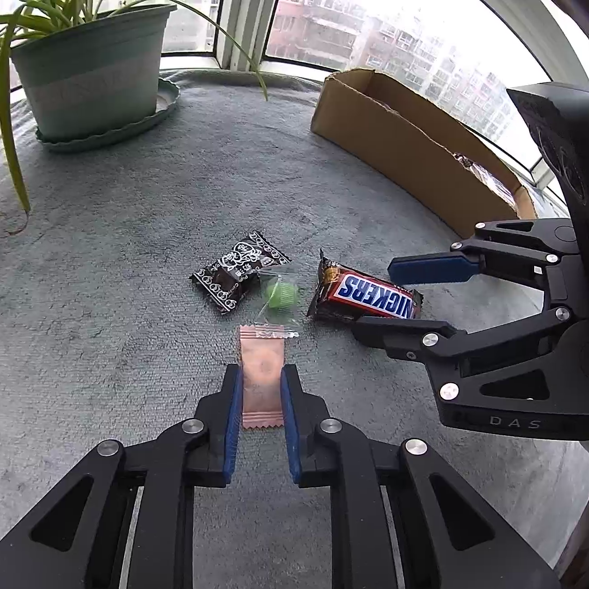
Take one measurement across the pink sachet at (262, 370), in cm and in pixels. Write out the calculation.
Actual size ≈ 4.6 cm
Edge pixels: (262, 330), (262, 427)
Size in the image = 427 - 330 = 97 px
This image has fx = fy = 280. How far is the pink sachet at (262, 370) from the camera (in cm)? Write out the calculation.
Distance = focal length × actual size / size in the image = 280 × 4.6 / 97 = 13.3 cm
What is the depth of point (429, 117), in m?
0.26
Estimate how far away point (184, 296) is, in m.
0.14
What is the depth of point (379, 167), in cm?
22.1
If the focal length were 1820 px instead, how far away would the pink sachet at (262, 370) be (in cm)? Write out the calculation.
Distance = focal length × actual size / size in the image = 1820 × 4.6 / 97 = 86.3 cm
